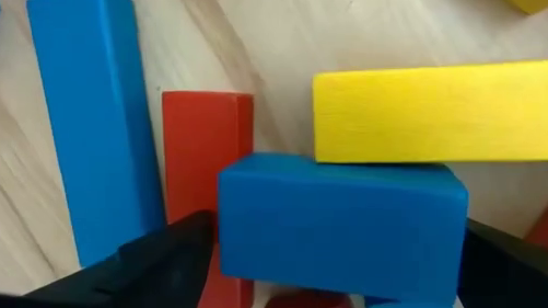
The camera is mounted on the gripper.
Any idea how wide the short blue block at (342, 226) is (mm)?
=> My estimate is 30 millimetres.
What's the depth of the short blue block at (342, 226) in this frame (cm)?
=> That's 8.2 centimetres.
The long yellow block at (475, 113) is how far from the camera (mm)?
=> Roughly 81 millimetres.
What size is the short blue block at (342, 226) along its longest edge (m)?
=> About 0.057 metres, I think.
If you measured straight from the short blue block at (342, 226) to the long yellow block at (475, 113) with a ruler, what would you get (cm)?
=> It comes to 4.0 centimetres.
